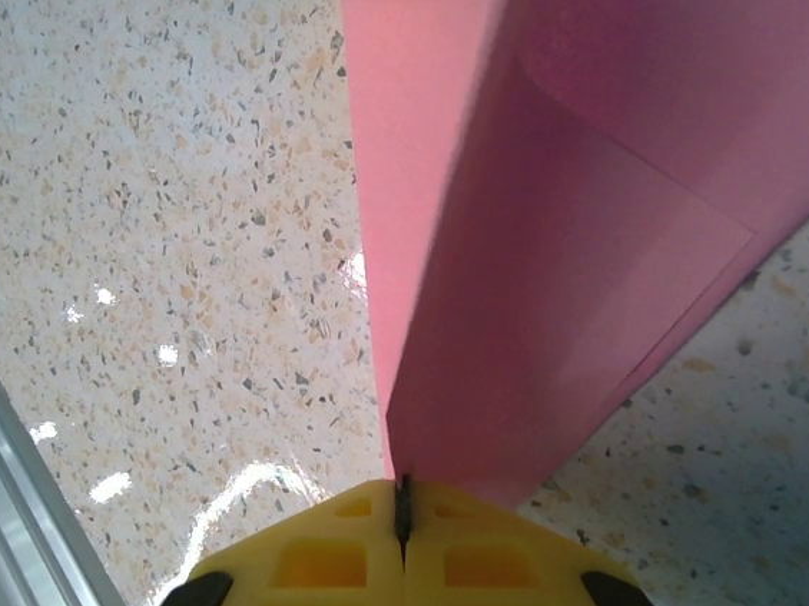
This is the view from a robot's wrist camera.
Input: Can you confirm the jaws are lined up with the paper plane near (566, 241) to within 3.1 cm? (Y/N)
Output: N
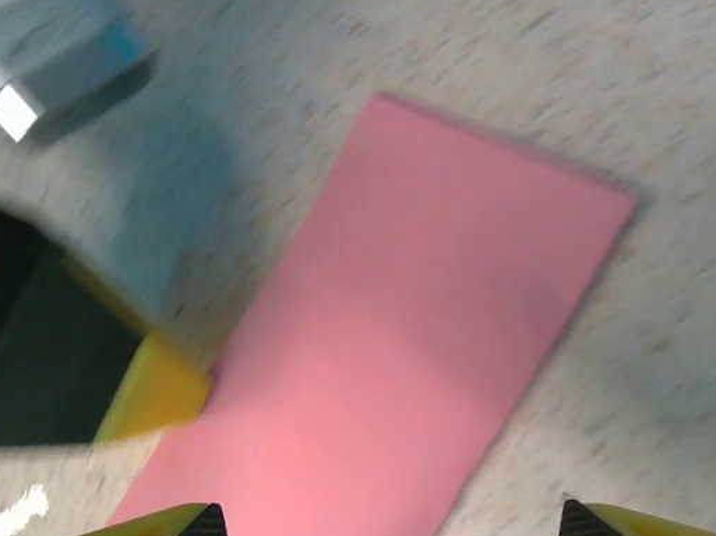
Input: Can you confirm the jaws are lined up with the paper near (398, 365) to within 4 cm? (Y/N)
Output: Y
